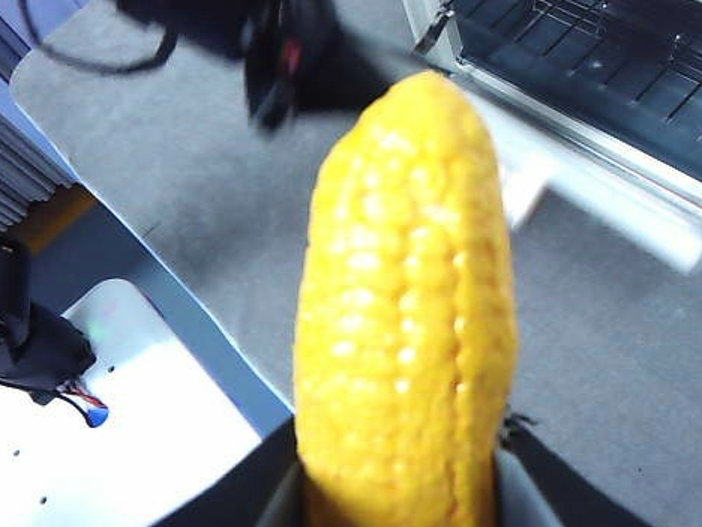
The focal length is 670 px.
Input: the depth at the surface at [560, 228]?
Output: 0.480 metres
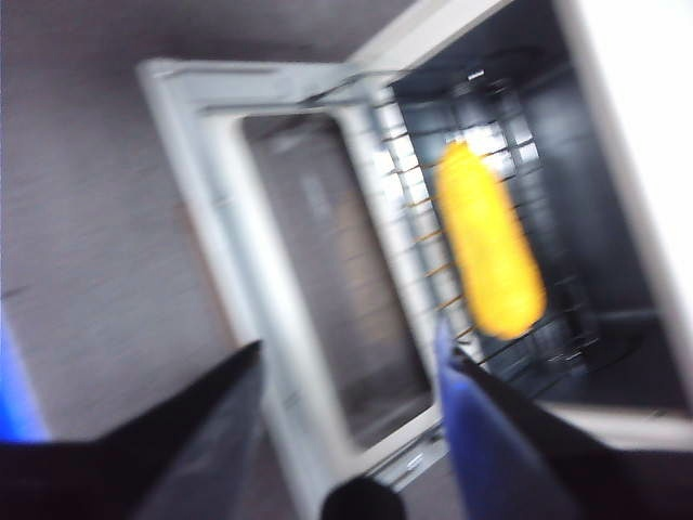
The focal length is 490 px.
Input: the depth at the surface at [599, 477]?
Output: 0.065 metres
